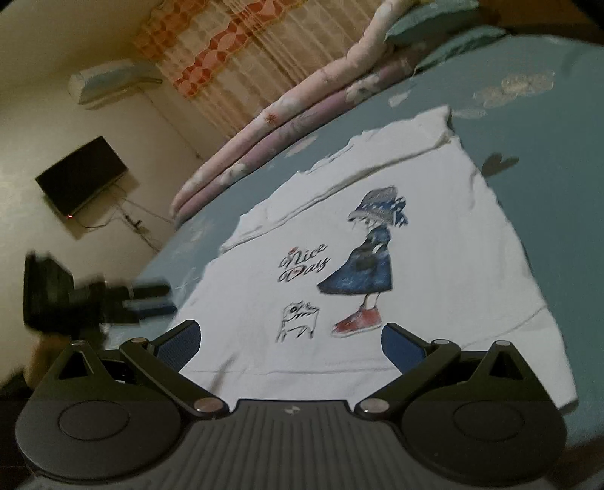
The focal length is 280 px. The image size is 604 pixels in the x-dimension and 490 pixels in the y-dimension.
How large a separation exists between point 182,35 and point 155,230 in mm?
2102

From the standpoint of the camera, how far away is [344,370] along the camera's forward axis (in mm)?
161

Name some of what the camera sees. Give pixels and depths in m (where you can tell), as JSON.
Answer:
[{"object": "teal bedsheet", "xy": [566, 196]}, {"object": "air conditioner", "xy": [110, 81], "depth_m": 1.871}, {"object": "black wall screen", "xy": [81, 175], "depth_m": 1.632}, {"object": "white T-shirt", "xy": [433, 271], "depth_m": 0.170}, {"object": "checked orange curtain", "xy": [226, 49], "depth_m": 2.128}]

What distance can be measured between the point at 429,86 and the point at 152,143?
2596mm

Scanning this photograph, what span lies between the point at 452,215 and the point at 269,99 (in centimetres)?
273.5

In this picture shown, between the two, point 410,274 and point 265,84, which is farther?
point 265,84

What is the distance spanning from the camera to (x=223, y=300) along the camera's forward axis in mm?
361

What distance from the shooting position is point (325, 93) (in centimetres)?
100.0

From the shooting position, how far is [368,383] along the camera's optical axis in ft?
0.469

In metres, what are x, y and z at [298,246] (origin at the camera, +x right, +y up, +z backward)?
(0.006, 0.017, -0.337)

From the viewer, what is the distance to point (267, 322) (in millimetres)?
256

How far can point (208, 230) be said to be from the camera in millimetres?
857

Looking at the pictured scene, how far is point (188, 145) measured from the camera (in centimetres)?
268.8

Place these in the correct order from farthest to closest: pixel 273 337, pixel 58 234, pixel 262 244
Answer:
pixel 58 234 > pixel 262 244 > pixel 273 337

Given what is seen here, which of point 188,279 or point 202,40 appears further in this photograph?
point 202,40

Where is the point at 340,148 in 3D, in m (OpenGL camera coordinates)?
(0.102, 0.243, -0.573)

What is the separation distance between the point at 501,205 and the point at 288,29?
264.3 cm

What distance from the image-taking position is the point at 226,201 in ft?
3.591
